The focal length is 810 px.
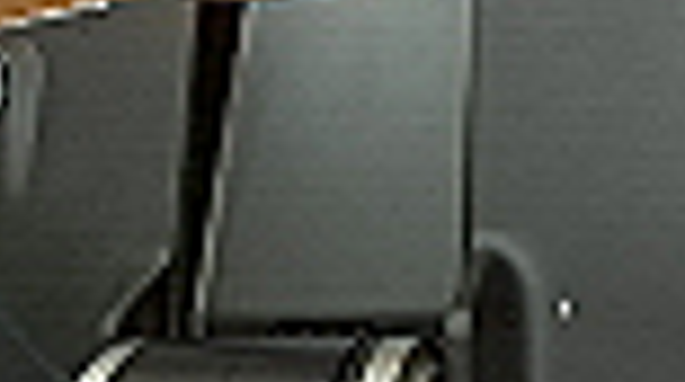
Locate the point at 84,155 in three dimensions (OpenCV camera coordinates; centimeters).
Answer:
(-16.8, -2.2, 55.9)

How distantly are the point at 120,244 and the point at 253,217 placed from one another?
8.6 centimetres

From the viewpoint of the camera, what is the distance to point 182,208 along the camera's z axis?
1.697ft

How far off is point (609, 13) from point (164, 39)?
284 millimetres

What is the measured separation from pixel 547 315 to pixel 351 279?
123 millimetres

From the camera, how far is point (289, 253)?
19.73 inches

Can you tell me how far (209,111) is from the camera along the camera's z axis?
0.542m

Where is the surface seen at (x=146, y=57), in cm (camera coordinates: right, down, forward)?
(-12.5, -8.6, 55.3)

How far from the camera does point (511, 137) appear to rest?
436mm

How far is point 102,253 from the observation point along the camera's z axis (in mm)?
533

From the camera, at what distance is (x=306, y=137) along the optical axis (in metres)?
0.519

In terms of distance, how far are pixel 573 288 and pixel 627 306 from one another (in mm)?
30

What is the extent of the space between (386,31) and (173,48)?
0.457ft

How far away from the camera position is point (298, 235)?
50.3cm

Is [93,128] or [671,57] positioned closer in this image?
[671,57]

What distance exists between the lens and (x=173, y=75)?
0.541 metres

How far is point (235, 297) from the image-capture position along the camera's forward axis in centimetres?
50.6

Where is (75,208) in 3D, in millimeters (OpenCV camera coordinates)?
(-172, 13, 552)

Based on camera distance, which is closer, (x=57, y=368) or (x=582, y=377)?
(x=582, y=377)

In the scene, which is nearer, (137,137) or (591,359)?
(591,359)

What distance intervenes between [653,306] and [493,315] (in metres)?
0.083
